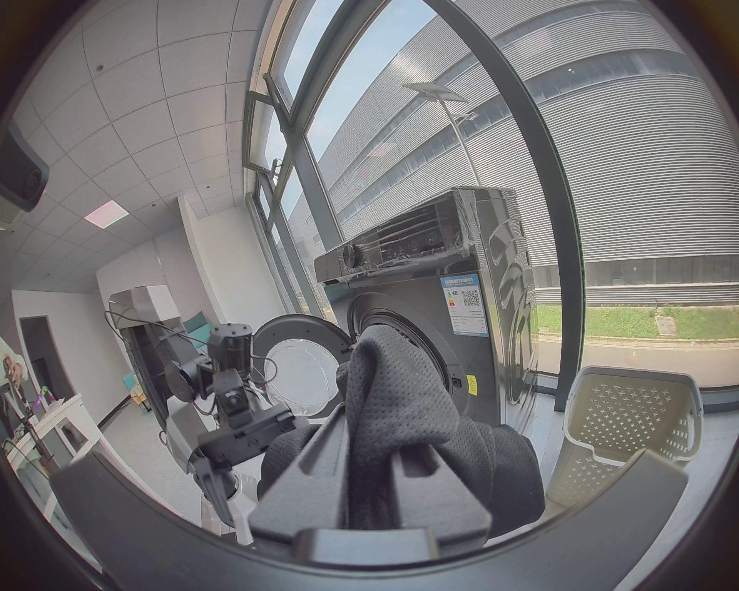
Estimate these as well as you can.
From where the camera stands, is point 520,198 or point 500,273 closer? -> point 500,273
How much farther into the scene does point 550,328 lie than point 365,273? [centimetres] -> roughly 7.7 cm
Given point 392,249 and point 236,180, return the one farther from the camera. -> point 236,180
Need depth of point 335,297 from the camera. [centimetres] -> roughly 68.0 cm
